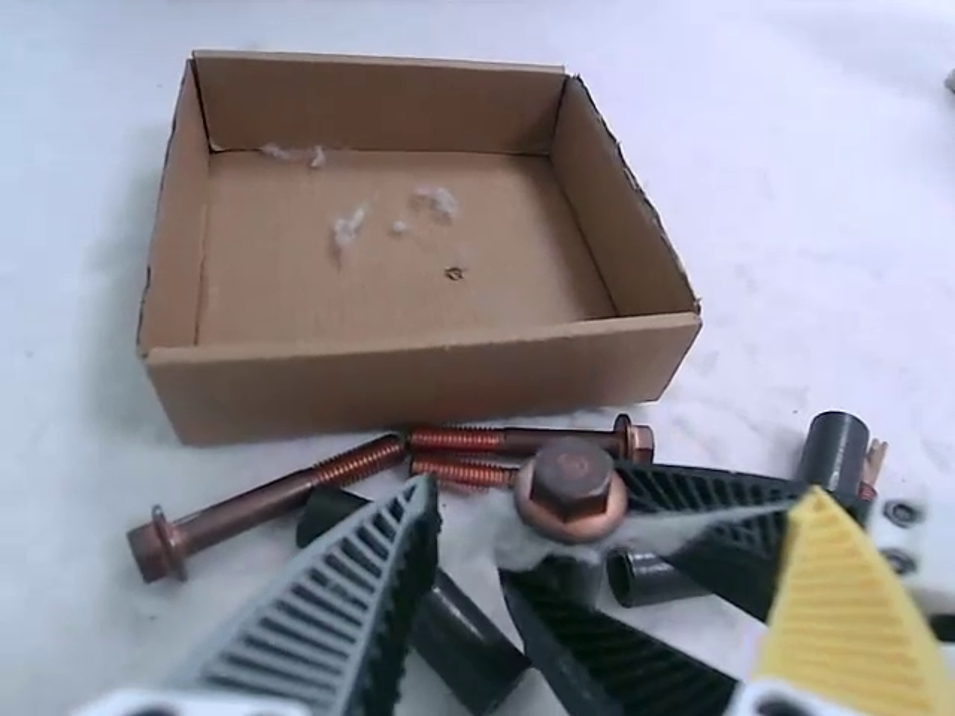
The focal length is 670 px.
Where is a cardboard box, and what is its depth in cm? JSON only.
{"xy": [420, 382], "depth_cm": 19.8}
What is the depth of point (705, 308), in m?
0.249
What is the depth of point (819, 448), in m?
0.210
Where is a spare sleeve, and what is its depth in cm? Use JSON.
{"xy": [837, 449], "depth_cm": 20.8}
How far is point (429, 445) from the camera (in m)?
0.206
